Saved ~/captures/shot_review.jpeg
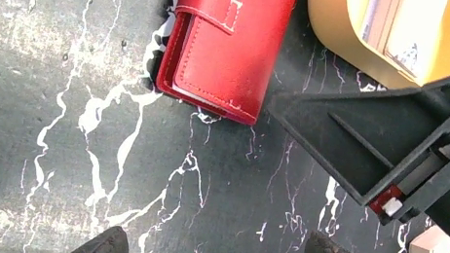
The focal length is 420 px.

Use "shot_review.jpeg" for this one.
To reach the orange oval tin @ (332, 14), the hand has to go right.
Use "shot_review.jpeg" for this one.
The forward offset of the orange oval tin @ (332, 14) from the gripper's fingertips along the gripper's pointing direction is 191 mm.
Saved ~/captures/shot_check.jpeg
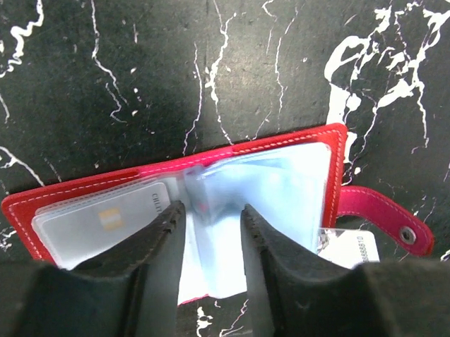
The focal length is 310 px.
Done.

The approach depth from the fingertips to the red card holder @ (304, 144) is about 21 mm.
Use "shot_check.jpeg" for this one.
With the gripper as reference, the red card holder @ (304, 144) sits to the right.
